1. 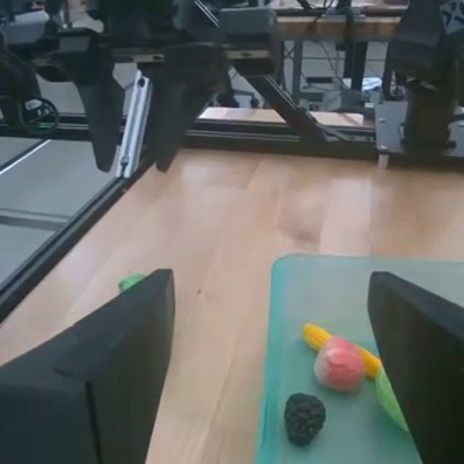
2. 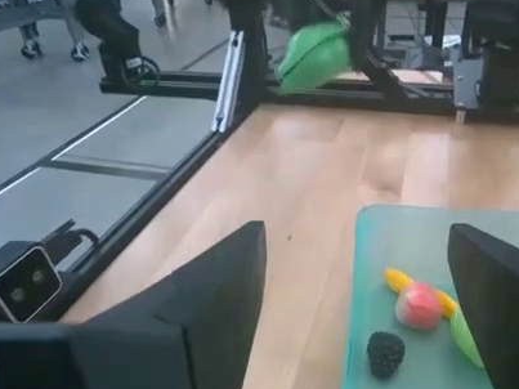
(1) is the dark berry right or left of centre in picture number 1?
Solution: right
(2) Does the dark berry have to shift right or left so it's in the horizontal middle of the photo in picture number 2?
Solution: left
